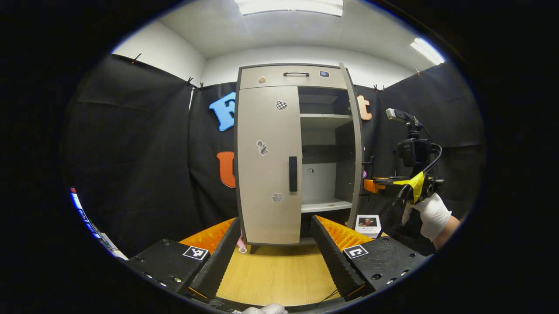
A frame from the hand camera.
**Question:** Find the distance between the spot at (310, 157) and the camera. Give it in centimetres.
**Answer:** It's about 78.7 centimetres away.

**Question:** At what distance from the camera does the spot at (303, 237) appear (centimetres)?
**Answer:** 62.4 centimetres or so.

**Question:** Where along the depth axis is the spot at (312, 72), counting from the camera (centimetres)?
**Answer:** Its depth is about 50.9 centimetres.

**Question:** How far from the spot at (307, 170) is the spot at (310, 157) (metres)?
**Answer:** roughly 0.087 metres

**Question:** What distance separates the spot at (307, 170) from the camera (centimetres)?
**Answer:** 78.8 centimetres from the camera.

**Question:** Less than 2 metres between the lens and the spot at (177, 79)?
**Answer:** Yes

